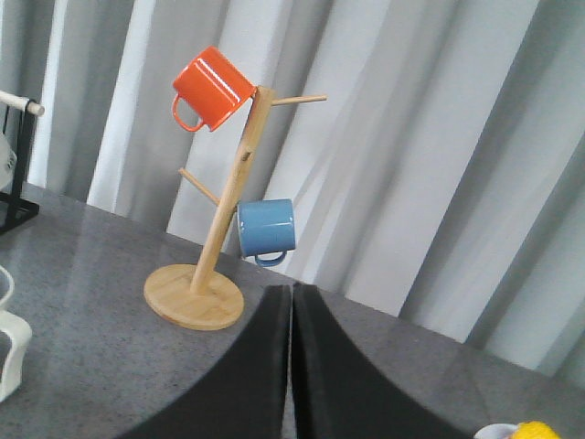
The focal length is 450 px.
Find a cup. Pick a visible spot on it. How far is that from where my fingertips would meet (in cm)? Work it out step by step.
Where the fingertips would meet: at (300, 332), depth ~ 11.7 cm
Cup: at (210, 84), depth ~ 47.7 cm
Forward = object depth - fingertip depth = 47.7 - 11.7 = 36.0 cm
Right of the fingertips ~ -8.6 cm
Down from the fingertips ~ -16.3 cm
Distance = sqrt(forward**2 + right**2 + down**2) = sqrt(36.0**2 + (-8.6)**2 + (-16.3)**2) = 40.4 cm
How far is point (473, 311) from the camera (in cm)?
73.8
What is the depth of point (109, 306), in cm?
52.6
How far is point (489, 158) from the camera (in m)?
0.672
